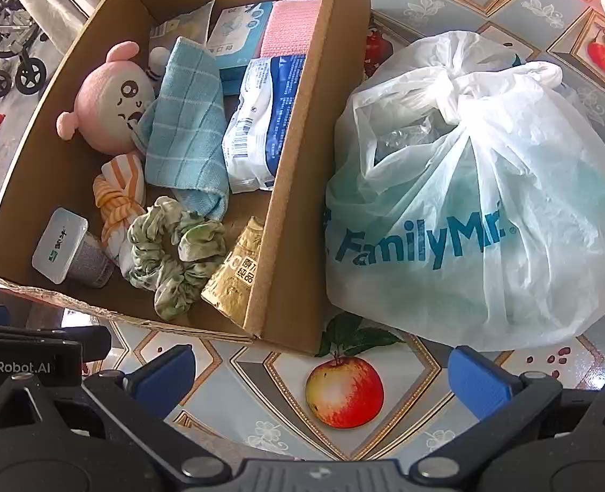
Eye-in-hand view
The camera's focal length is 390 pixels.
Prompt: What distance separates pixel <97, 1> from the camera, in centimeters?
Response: ~122.4 centimeters

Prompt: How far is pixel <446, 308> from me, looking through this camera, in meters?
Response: ~0.217 meters

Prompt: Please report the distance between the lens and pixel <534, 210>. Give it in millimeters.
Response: ~188 millimeters

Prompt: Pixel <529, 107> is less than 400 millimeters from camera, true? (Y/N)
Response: Y

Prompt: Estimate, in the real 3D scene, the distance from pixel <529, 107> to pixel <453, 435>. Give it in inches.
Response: ~8.6 inches

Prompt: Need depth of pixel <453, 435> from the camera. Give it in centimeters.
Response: ~24.3 centimeters

